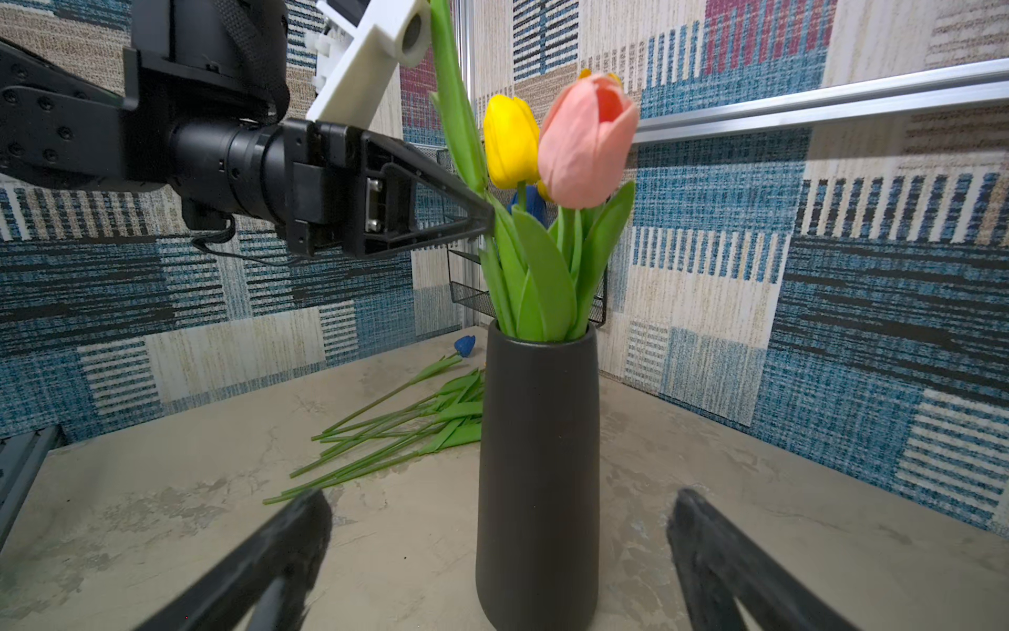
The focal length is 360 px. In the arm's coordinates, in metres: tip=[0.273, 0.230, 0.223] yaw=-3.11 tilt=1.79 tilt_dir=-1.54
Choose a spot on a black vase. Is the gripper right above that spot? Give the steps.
Black vase: at (537, 464)
Going straight down, the gripper lands: below the image
Offset right in the image ≈ 0.026 m
Offset up in the image ≈ 0.109 m
Image right, in the arm's axes = (cos(yaw), sin(yaw)) = (cos(-3.11), sin(-3.11)) = (-1.000, -0.032)
Image up, in the arm's axes = (-sin(yaw), cos(yaw)) = (0.032, -1.000)
Move = offset right × image right + offset up × image up = 0.026 × (-1.000, -0.032) + 0.109 × (0.032, -1.000) = (-0.023, -0.110) m
Target = tip + move = (0.273, 0.230) + (-0.023, -0.110) = (0.250, 0.120) m
Length of the move = √((-0.023)² + (-0.110)²) = 0.112 m
Lined up (within 0.02 m)? 0.112 ≥ 0.02, so no
